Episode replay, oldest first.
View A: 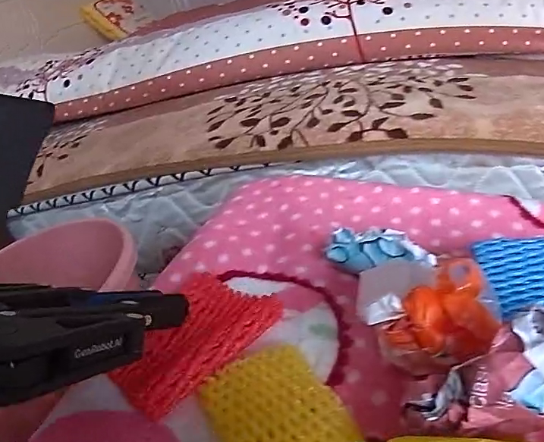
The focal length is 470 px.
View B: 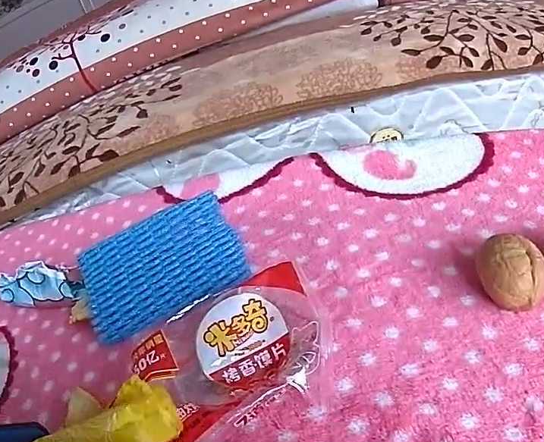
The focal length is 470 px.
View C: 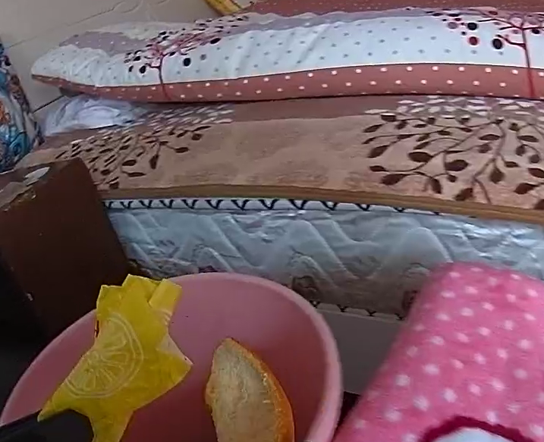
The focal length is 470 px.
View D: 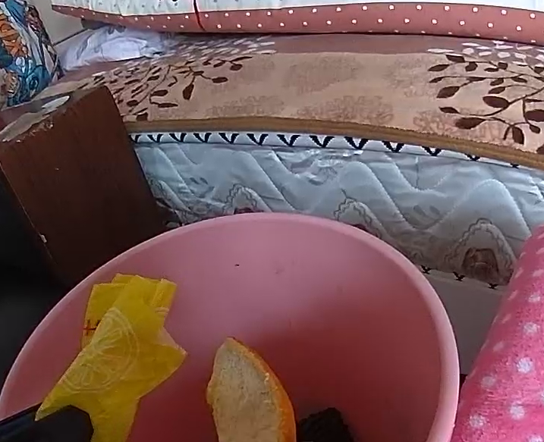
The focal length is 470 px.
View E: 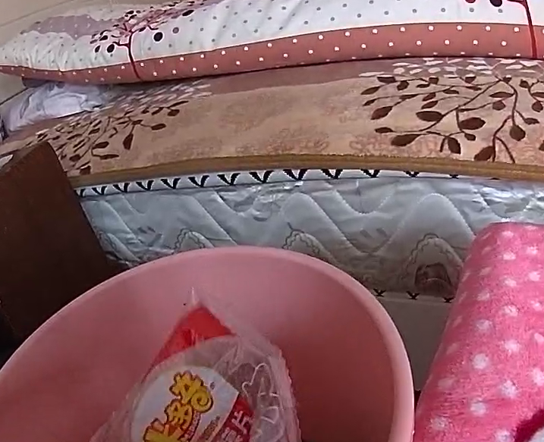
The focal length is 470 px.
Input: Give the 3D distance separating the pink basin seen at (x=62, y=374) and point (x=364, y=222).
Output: 35 cm
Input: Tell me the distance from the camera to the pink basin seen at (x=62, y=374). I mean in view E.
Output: 25 cm
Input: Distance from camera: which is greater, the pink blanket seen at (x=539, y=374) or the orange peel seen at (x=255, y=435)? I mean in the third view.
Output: the pink blanket
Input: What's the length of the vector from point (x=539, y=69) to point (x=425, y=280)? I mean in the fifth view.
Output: 32 cm
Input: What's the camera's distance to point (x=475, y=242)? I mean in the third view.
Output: 49 cm
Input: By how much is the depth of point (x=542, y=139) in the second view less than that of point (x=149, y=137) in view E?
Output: 33 cm
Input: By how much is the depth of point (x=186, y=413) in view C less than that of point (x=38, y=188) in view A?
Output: 38 cm
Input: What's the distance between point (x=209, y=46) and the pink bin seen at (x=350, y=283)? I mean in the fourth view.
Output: 64 cm
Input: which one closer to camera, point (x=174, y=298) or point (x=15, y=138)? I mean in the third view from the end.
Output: point (x=174, y=298)
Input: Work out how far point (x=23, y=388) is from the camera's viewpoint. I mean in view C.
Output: 28 cm
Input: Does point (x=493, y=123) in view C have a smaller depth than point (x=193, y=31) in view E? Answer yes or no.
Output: yes
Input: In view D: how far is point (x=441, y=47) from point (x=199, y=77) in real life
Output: 33 cm
